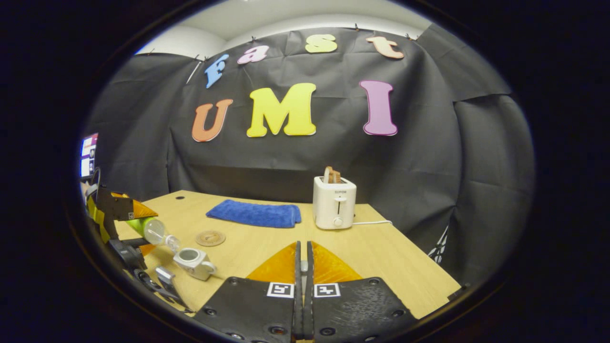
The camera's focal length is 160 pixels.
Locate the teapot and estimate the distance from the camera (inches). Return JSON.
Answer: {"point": null, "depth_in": null}
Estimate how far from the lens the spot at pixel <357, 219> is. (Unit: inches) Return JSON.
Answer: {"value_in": 21.4}
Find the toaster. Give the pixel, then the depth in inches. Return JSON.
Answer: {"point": [335, 203], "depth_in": 17.7}
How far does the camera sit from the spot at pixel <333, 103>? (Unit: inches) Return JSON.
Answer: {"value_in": 23.2}
